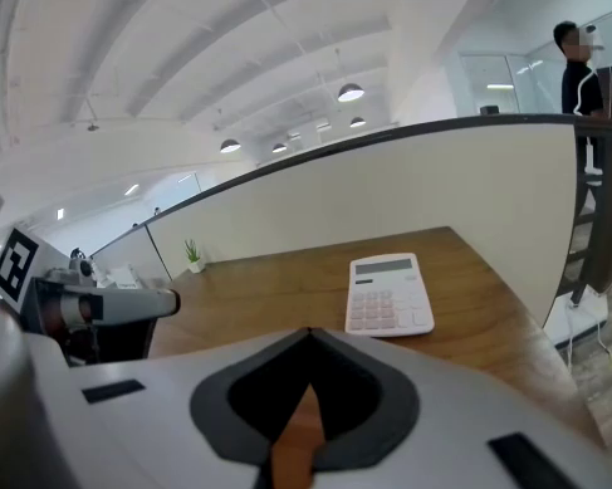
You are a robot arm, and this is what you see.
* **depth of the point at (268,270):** 523 millimetres
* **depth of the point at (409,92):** 2938 millimetres
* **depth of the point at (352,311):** 273 millimetres
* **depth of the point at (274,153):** 6318 millimetres
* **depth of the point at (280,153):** 6160 millimetres
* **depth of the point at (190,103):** 3294 millimetres
